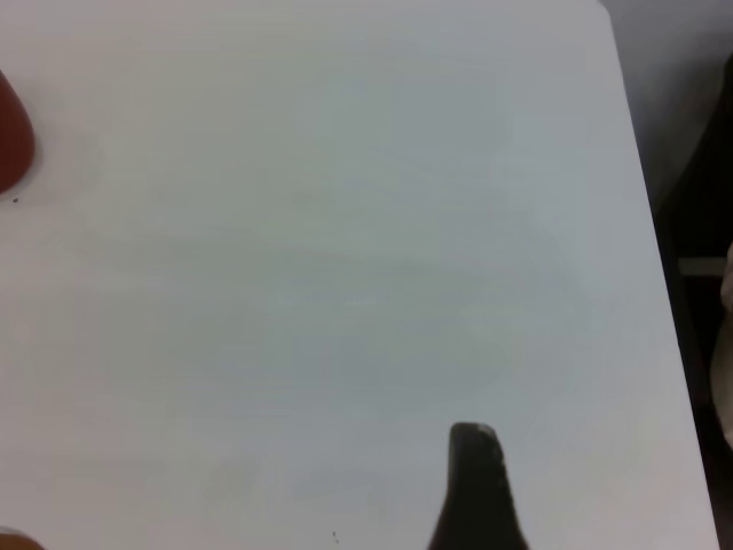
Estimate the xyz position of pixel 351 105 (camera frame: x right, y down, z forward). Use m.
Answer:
(-0.008, -0.148, 0.589)

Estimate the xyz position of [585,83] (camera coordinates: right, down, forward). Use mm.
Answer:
(201, -177, 627)

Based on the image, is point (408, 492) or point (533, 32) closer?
point (408, 492)

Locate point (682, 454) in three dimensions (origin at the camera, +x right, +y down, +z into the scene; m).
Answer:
(0.210, 0.114, 0.460)

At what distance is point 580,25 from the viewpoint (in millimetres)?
666

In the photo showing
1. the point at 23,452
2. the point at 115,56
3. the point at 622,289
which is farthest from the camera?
the point at 115,56

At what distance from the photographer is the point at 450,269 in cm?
51.5

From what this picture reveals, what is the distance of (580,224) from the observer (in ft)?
1.797

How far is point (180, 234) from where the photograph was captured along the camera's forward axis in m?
0.510

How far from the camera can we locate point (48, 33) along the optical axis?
59.9 centimetres

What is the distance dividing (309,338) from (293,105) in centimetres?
21.5

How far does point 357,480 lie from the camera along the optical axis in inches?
16.99

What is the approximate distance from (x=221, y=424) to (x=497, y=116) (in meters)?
0.346

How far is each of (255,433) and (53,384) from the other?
132 mm

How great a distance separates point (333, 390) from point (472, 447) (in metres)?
0.349

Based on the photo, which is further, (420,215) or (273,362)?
(420,215)

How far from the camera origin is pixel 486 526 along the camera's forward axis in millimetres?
93

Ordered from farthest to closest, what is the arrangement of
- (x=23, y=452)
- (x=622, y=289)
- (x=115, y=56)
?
(x=115, y=56)
(x=622, y=289)
(x=23, y=452)

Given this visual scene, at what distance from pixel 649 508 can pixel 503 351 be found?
13.2cm

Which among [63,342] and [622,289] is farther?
[622,289]

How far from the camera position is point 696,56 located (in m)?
0.815

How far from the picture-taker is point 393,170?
1.832ft

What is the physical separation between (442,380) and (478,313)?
60 mm
